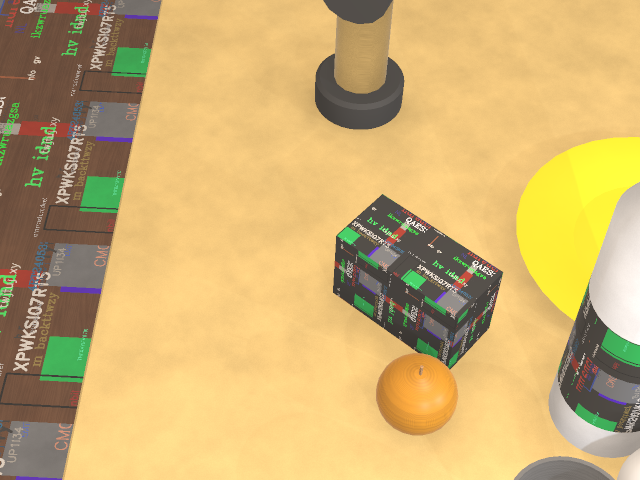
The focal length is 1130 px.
what is distance of the box at 415,281 to the camera
I need it in centimeters. Just the number. Answer: 89.1
Which of the two, point 618,261 or point 179,16, is further from the camera? Answer: point 179,16
Tell me the distance from the viewpoint to point 388,31. I need it in centimeters. Just the number. Answer: 104.6
